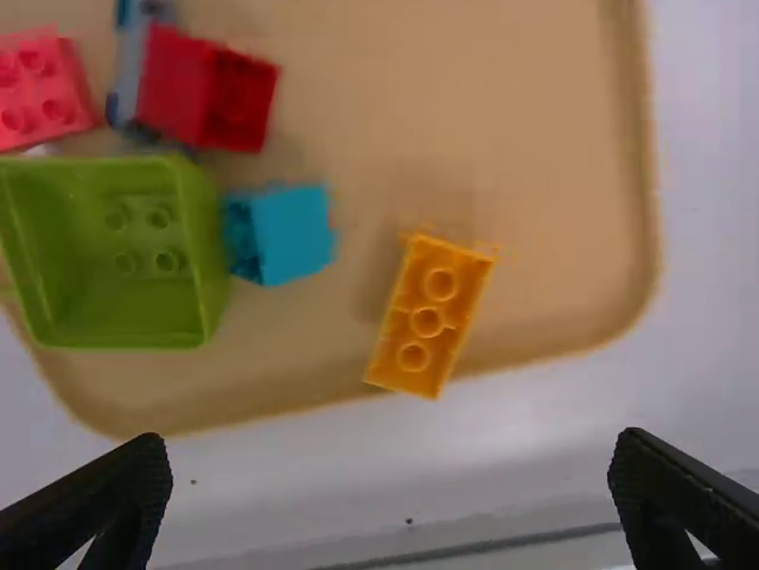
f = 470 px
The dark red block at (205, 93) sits 12.5 centimeters from the gripper's fingertips.
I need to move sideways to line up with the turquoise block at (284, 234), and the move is 3.9 centimeters left.
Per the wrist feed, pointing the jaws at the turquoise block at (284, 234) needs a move up.
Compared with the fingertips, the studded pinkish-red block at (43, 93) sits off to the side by 12.4 centimeters left.
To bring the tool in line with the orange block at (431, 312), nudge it right.
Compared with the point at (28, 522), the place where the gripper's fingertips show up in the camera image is higher.
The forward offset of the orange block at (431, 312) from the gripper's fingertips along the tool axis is 8.6 centimeters.
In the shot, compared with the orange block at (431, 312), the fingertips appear lower.
